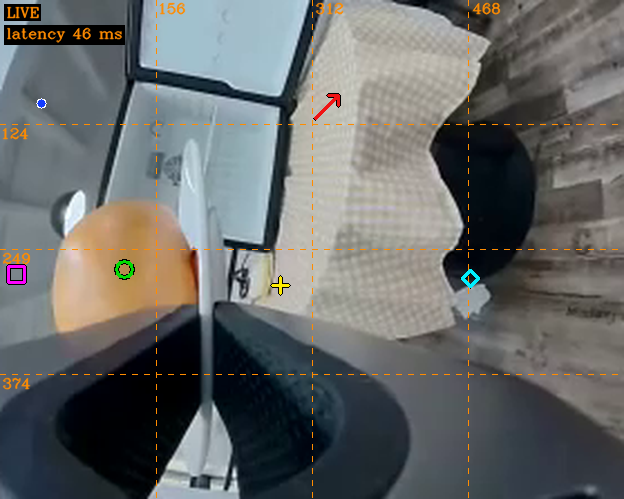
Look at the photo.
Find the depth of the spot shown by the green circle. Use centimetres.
12.1 cm
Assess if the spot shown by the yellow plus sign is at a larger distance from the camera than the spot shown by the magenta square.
no
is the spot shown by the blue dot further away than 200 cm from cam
yes
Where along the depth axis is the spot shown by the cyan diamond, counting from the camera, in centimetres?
120.7 cm
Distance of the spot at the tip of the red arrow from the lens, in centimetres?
56.8 cm
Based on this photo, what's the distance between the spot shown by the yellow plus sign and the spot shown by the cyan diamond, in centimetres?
73.0 cm
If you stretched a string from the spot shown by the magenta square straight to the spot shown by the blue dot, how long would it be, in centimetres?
200.2 cm
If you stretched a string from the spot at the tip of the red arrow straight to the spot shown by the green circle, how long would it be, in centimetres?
54.3 cm
